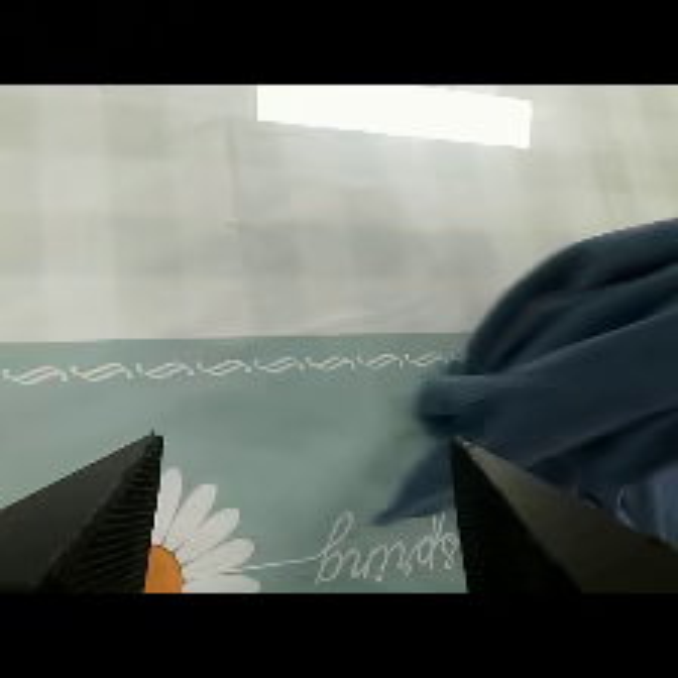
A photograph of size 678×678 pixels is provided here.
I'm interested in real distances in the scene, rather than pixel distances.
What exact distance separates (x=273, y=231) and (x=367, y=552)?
0.209 metres

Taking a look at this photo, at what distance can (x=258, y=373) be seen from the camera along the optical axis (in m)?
0.437

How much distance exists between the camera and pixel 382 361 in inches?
18.57

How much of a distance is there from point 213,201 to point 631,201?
36.2 centimetres

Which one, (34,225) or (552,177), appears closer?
(34,225)

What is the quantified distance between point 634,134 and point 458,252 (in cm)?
24.1

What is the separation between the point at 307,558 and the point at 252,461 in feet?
0.205

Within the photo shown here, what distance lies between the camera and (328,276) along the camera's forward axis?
0.477 metres

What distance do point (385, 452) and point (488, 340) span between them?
103 mm

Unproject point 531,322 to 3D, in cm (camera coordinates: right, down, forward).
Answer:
(13.5, -1.8, 45.8)

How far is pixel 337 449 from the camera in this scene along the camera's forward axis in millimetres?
440

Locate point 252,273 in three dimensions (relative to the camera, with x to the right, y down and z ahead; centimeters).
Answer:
(-4.0, -4.8, 45.6)

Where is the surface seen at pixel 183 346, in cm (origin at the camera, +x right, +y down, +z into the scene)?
(-7.8, -0.2, 42.5)

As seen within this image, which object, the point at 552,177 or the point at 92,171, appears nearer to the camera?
the point at 92,171

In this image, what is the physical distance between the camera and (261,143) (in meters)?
0.490

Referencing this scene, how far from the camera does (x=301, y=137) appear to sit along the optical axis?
0.504m

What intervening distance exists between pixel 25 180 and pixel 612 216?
44.7cm

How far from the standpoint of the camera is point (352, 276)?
48.4 centimetres

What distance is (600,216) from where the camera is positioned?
59.1 cm

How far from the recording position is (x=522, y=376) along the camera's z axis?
0.428 metres
